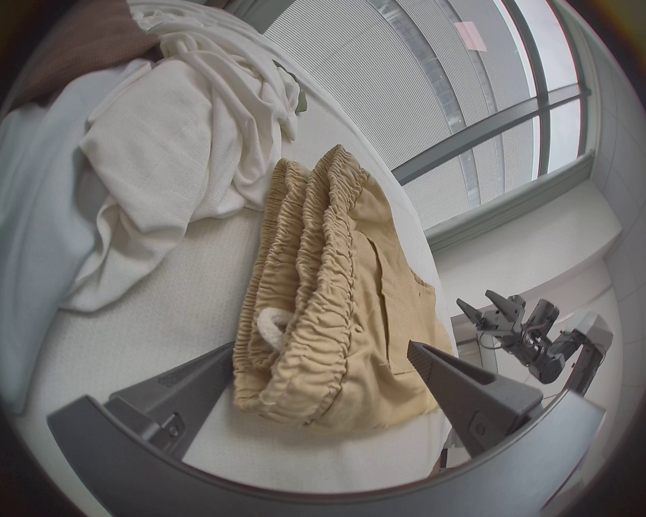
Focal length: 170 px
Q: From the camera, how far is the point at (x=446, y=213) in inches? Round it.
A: 58 inches.
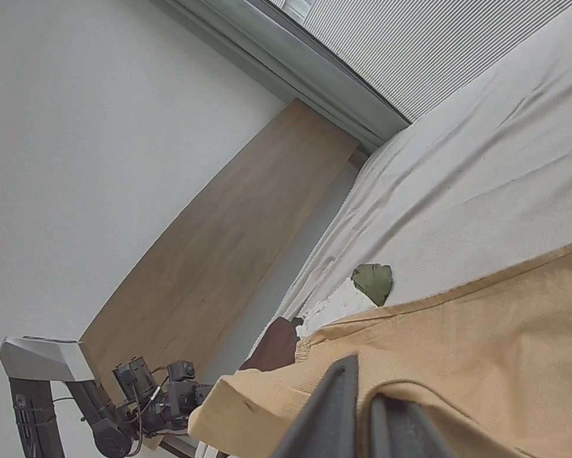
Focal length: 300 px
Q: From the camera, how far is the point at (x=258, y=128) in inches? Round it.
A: 54 inches.
